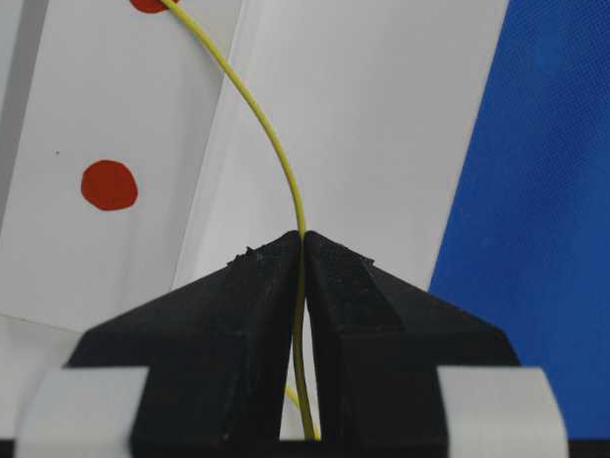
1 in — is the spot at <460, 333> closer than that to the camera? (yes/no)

no

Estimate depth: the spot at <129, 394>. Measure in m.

approximately 0.067 m

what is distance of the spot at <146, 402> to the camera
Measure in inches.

approximately 2.6 in

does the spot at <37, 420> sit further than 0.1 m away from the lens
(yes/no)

no

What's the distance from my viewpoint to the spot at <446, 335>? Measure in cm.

approximately 7.8 cm

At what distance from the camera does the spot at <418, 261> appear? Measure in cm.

approximately 23.0 cm

